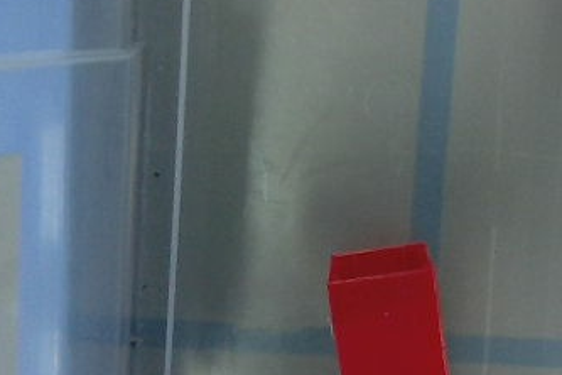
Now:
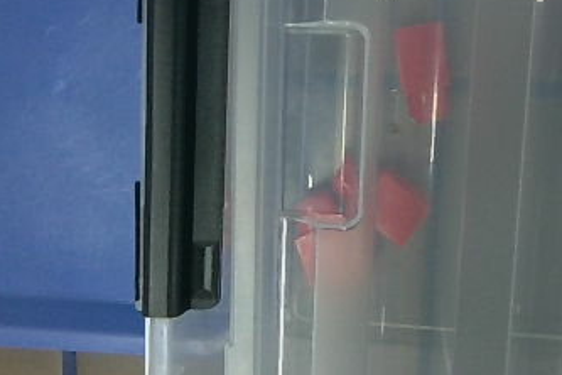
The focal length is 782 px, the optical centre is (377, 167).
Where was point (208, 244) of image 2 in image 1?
out of view
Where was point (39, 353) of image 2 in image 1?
out of view
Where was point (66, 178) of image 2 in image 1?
out of view
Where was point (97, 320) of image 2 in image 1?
out of view
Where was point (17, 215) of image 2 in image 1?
out of view
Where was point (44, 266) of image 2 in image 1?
out of view
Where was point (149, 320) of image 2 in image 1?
out of view
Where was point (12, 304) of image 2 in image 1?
out of view
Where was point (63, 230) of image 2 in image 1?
out of view
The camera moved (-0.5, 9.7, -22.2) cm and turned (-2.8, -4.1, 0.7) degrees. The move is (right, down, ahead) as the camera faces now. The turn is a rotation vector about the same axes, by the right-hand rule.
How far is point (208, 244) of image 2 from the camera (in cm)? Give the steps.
Same point in image 1: out of view, so can't triangulate
Depth by eye ≈ 33.0 cm
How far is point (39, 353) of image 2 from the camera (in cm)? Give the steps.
Same point in image 1: out of view, so can't triangulate
Depth by eye ≈ 52.1 cm
